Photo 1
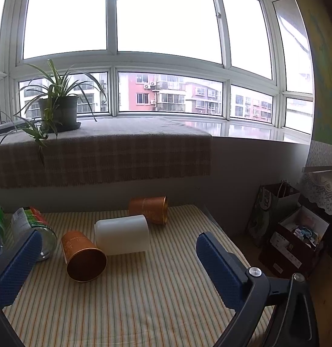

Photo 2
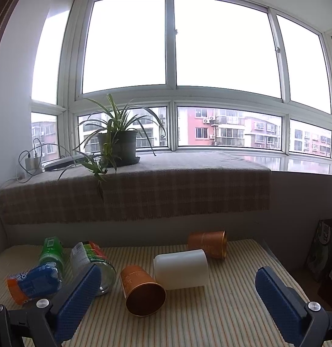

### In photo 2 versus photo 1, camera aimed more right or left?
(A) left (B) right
(A) left

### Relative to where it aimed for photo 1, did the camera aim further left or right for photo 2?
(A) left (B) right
(A) left

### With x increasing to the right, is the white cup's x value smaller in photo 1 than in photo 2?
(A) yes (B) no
(A) yes

